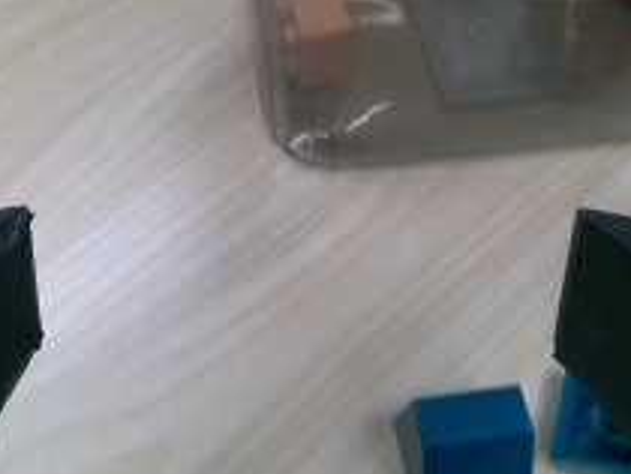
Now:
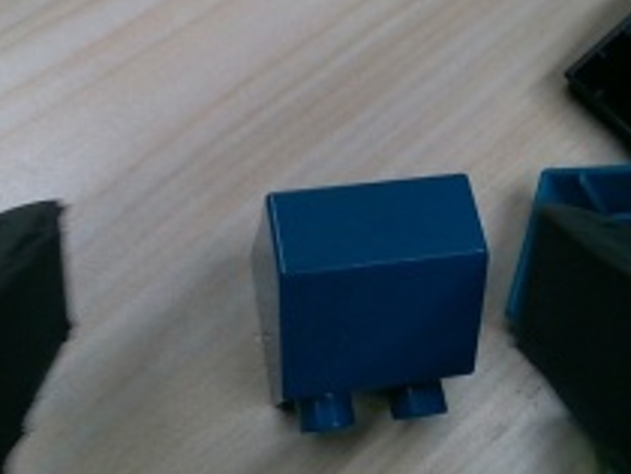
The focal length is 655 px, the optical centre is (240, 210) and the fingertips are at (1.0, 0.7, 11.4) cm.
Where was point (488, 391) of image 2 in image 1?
out of view
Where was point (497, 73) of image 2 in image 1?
[537, 293]
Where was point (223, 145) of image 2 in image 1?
[370, 348]
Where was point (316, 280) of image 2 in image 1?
[442, 447]
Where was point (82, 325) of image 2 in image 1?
[297, 463]
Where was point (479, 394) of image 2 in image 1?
out of view
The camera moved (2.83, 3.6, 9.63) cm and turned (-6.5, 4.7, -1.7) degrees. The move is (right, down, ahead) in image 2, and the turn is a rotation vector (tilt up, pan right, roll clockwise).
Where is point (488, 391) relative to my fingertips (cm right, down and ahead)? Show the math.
Same point in image 1: out of view, so can't triangulate
Depth by eye ≈ 12.0 cm
Right of the camera = (x − centre x) × depth / focal length = (488 − 240) × 12.0 / 655 = 4.5 cm
Down from the camera = (y − centre y) × depth / focal length = (391 − 210) × 12.0 / 655 = 3.3 cm
Offset = (right, down, depth) − fingertips = (4.5, 3.3, 12.0) − (1.0, 0.7, 11.4) = (3.5, 2.6, 0.6) cm
Between the fingers? no
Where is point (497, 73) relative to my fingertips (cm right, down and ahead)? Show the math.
Same point in image 1: (537, 293)
Lens distortion: small
With the camera's turn undone = (537, 293) rotated by (6.5, -4.7, 1.7) degrees = (471, 224)
Disparity in y = 224 − 73 = 151 px
Pixels from centre = 224 − 210 = 14 px
Depth = (focal length × move down − pixels from centre × move ahead) / disparity = (655 × 3.6 − 14 × 9.63) / 151 = (2358 − 134.82) / 151 = 2223.18 / 151 = 14.7 cm
Right of the camera = (x − centre x) × depth / focal length = (497 − 240) × 14.7 / 655 = 5.8 cm
Down from the camera = (y − centre y) × depth / focal length = (73 − 210) × 14.7 / 655 = -3.1 cm
Offset = (right, down, depth) − fingertips = (5.8, -3.1, 14.7) − (1.0, 0.7, 11.4) = (4.8, -3.8, 3.3) cm
Between the fingers? no
